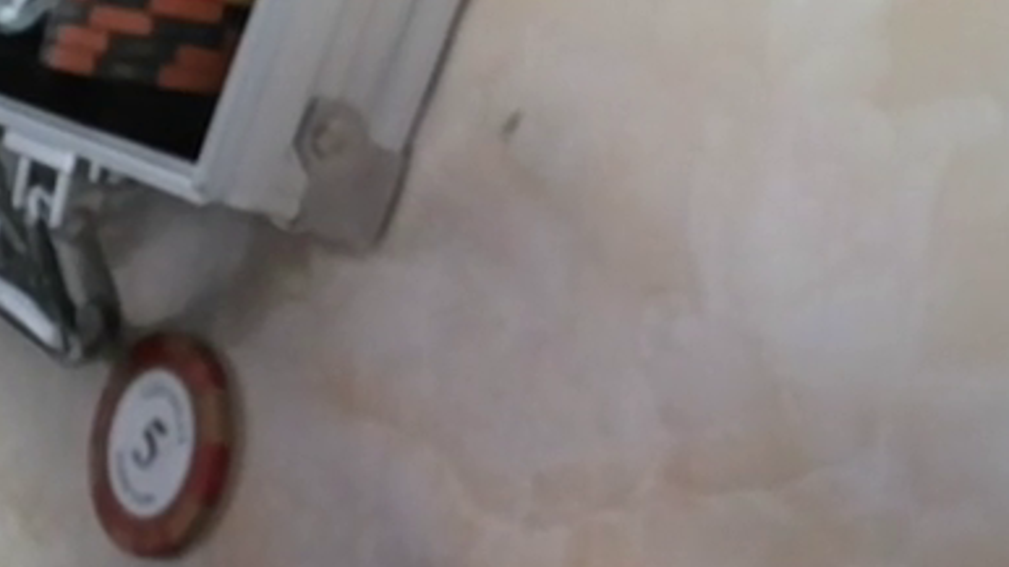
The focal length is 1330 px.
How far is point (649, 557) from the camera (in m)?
0.162
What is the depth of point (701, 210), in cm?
16.2
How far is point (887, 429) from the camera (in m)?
0.143
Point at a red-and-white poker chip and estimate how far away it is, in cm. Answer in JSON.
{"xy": [163, 432], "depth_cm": 22.5}
